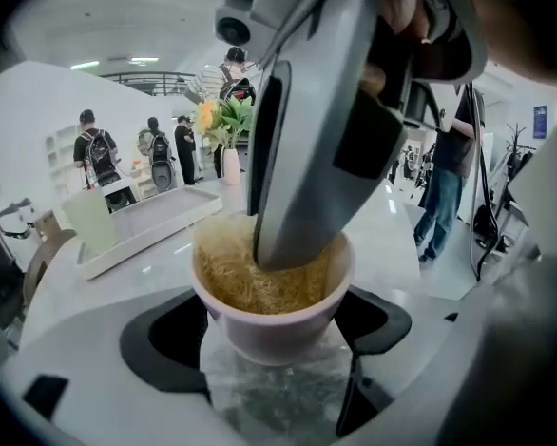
What's the distance from my viewpoint to point (151, 289)?
approx. 13.0 cm

The pink cup seen at (274, 326) is less than 9 cm from camera, true? Yes or no?
yes

If I'm looking through this camera, how far away is point (238, 134)?
approx. 41.3 cm

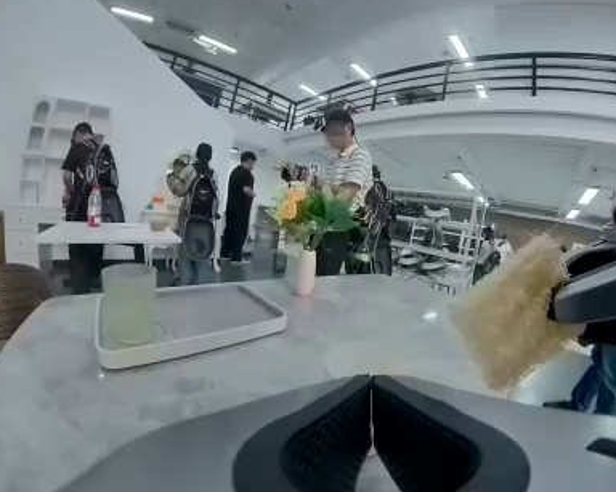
What's the distance from my viewpoint to point (389, 342)?
approx. 43.3 cm

Point (459, 281) is less than 120 cm from camera, true? Yes or no?
no

If I'm looking through this camera, how far away is point (183, 295)?
approx. 52.5 cm

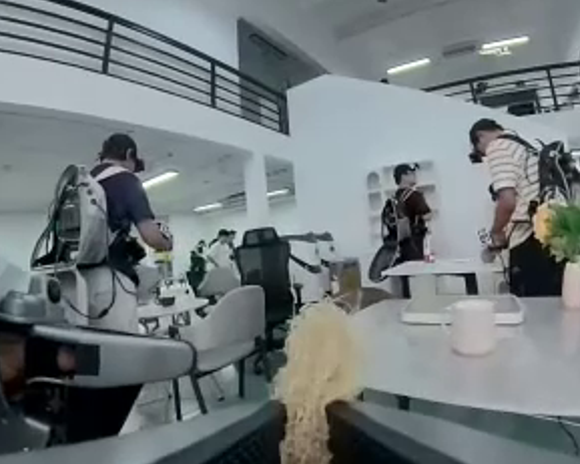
What's the distance from my viewpoint to the cup seen at (476, 326)?
approx. 47.1 cm

The sponge seen at (308, 400) is less than 23 cm from camera, true? Yes or no?
yes

If I'm looking through this camera, how far away is point (235, 179)?
approx. 502.2 cm

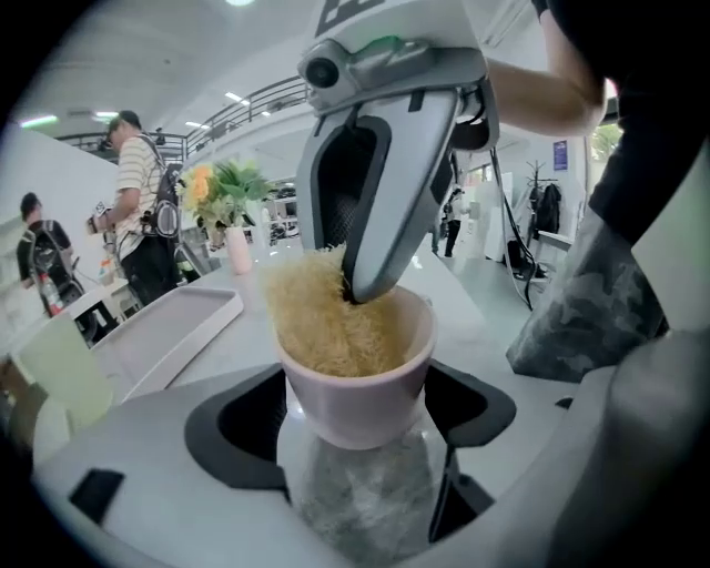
What's the distance from my viewpoint to the pale pink cup seen at (355, 389)?
approx. 3.8 cm

Point (388, 128) is less than 17 cm from camera, true? Yes or no?
yes

If I'm looking through this camera, how far away is point (328, 236)?
approx. 10.5 cm

